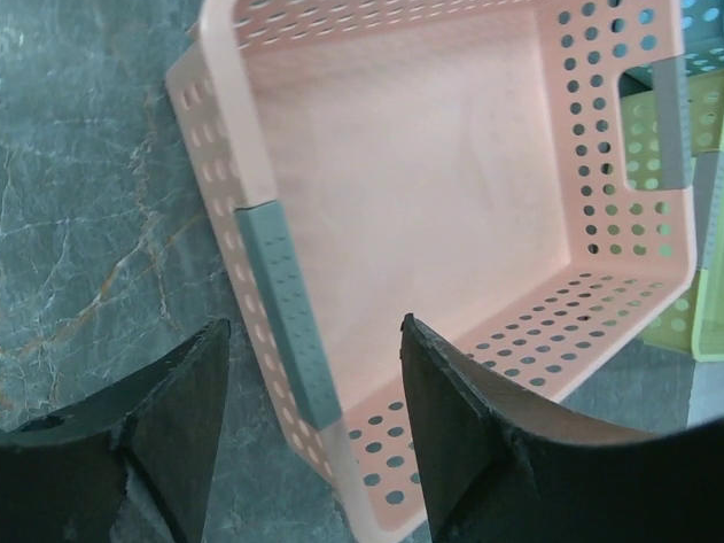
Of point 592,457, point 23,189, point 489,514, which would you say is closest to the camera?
point 592,457

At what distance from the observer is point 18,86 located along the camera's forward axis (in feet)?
0.567

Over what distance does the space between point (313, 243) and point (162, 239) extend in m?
0.077

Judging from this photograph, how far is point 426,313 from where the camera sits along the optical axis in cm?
31.2

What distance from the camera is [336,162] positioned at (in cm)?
26.2

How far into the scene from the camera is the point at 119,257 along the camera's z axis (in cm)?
20.0

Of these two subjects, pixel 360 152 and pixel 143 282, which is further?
pixel 360 152

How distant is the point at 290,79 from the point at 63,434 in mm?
212

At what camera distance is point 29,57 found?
17.4 centimetres

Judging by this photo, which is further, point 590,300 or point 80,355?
point 590,300

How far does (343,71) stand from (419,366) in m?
0.190

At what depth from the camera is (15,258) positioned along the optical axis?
177mm

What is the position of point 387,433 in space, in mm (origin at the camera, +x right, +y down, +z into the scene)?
(12, 82, 254)

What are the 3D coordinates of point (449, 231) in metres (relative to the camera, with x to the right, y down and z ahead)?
(0.054, -0.025, 0.318)

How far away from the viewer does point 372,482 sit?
0.225m

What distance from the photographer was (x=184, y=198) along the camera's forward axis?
0.704 ft

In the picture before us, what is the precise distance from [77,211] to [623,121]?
0.356 metres

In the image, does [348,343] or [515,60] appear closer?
[348,343]

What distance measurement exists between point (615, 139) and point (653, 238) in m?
0.071

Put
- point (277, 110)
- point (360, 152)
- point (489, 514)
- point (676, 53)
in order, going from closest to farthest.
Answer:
point (489, 514) < point (277, 110) < point (360, 152) < point (676, 53)

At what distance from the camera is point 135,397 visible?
8.3 cm

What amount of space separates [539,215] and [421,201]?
0.118m

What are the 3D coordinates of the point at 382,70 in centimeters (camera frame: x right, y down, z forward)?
(1.1, -11.1, 27.6)
